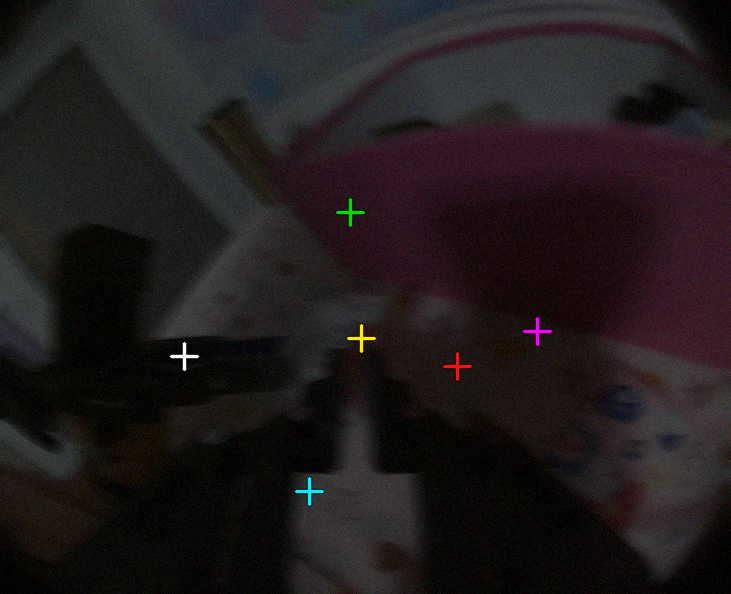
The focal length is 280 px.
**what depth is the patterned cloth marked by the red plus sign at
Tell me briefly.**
13.3cm or so.

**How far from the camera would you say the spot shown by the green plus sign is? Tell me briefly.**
Approximately 14.2cm.

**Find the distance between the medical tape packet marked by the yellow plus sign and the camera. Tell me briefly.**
The medical tape packet marked by the yellow plus sign sits about 12.6cm away.

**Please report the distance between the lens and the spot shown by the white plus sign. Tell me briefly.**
Its depth is about 16.6cm.

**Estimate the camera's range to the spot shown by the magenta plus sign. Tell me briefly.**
About 11.9cm.

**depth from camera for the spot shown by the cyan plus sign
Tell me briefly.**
About 12.4cm from the camera.

